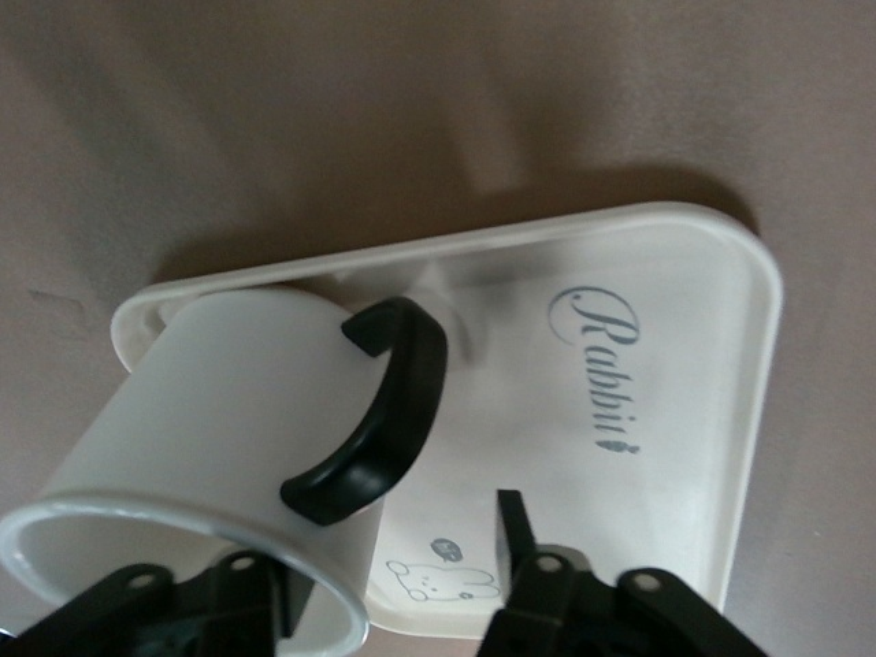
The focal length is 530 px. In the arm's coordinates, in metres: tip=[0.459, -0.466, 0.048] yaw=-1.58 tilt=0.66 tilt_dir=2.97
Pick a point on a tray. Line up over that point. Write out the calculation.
Tray: pixel (612, 331)
Where the gripper would land: (433, 396)
Offset right in the picture ≈ 0.060 m
Offset up in the picture ≈ 0.042 m
Picture right, in the arm's axes = (cos(yaw), sin(yaw)) = (cos(-1.58), sin(-1.58)) = (-0.009, -1.000)
Picture up, in the arm's axes = (-sin(yaw), cos(yaw)) = (1.000, -0.009)
Move = offset right × picture right + offset up × picture up = 0.060 × (-0.009, -1.000) + 0.042 × (1.000, -0.009) = (0.041, -0.060) m
Target = tip + move = (0.459, -0.466) + (0.041, -0.060) = (0.500, -0.526) m
Length of the move = √(0.041² + (-0.060)²) = 0.073 m
Lined up to begin with (within 0.02 m)? 0.073 ≥ 0.02, so no
